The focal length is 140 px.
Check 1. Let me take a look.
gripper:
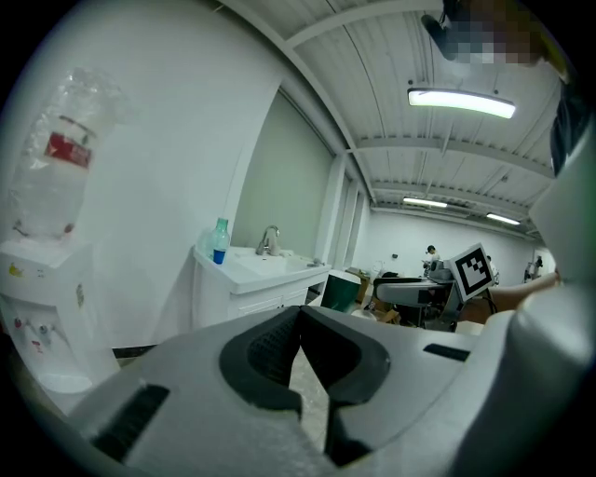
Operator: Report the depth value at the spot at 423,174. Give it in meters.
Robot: 2.36
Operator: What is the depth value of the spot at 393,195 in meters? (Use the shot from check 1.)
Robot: 3.80
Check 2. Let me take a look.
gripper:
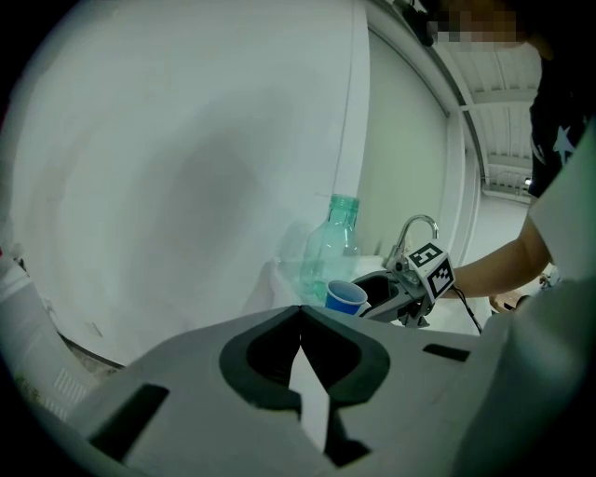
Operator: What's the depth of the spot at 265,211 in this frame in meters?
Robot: 0.35
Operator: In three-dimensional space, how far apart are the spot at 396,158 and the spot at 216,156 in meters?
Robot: 0.91
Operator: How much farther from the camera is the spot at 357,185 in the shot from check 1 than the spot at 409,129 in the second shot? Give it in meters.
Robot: 2.49
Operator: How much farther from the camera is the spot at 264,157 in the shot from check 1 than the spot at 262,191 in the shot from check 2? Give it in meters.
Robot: 0.88
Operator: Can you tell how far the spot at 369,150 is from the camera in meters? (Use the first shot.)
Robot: 2.33
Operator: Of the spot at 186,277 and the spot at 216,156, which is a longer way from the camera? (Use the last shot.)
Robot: spot at 186,277
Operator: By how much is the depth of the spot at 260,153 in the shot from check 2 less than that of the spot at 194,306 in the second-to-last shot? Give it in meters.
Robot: 0.45
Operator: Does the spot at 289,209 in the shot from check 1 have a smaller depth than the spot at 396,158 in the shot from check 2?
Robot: no
